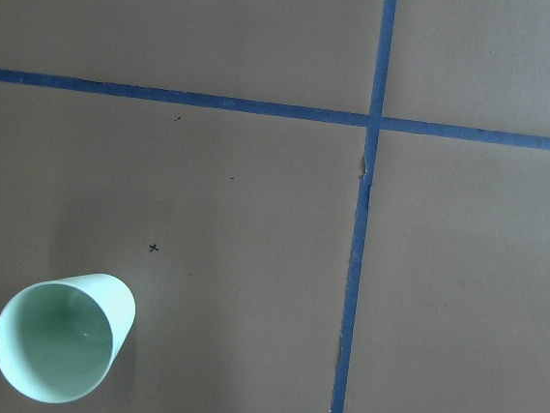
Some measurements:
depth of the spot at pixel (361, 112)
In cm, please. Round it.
around 36 cm
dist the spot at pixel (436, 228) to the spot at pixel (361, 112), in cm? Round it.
around 11 cm
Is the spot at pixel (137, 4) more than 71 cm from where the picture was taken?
no
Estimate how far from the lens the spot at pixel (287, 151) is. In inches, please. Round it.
around 14 in
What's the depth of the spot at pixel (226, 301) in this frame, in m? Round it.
around 0.37 m
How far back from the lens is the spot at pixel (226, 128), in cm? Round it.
around 36 cm
